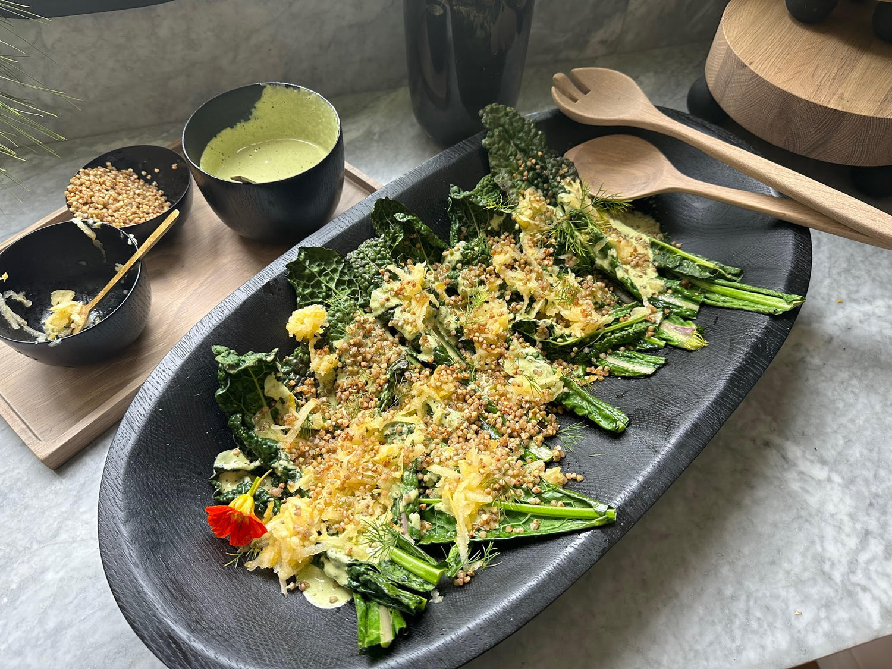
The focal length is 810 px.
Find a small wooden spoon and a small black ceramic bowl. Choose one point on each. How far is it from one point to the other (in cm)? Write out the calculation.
Small wooden spoon: pixel (126, 269), depth ~ 58.5 cm
Small black ceramic bowl: pixel (265, 198), depth ~ 59.7 cm
Offset in the image plane ~ 11.1 cm
Depth offset = 59.7 - 58.5 = 1.2 cm
Total distance = sqrt(offset in the image plane**2 + depth offset**2) = sqrt(11.1**2 + 1.2**2) = 11.2 cm
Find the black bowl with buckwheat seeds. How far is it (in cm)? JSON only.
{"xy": [132, 189], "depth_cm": 66.6}
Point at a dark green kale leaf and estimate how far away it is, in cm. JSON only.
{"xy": [529, 517], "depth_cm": 50.3}
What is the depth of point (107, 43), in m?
0.694
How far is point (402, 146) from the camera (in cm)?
77.8
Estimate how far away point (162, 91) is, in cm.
74.5
